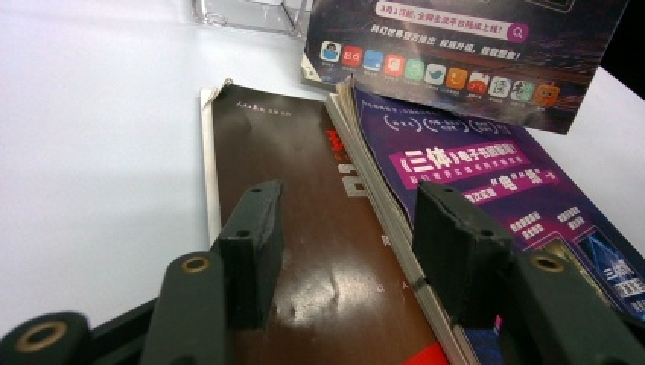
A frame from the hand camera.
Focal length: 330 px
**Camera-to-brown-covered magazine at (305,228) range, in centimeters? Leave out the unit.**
15.1

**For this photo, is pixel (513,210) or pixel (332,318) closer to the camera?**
pixel (332,318)

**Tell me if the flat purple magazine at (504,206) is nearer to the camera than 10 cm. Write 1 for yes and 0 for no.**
0

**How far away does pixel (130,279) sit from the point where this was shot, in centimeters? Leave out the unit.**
12.0

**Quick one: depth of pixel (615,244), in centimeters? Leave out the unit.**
21.5

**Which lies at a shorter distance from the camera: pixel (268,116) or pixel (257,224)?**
pixel (257,224)

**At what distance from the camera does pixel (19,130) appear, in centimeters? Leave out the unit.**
14.2

